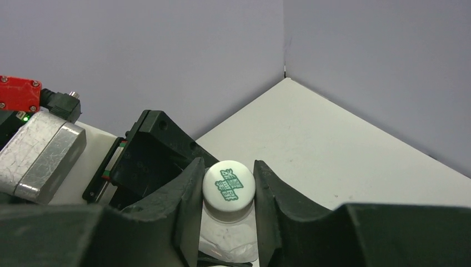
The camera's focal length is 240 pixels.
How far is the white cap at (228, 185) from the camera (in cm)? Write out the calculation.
Physical size ≈ 3.2 cm
Endpoints: (228, 160), (228, 222)
Size in the image = 222 − 160 = 62 px
Depth = focal length × physical size ÷ size in the image = 240 × 3.2 ÷ 62 = 12.4 cm
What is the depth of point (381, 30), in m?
0.586
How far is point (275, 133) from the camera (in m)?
0.813
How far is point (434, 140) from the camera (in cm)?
64.1
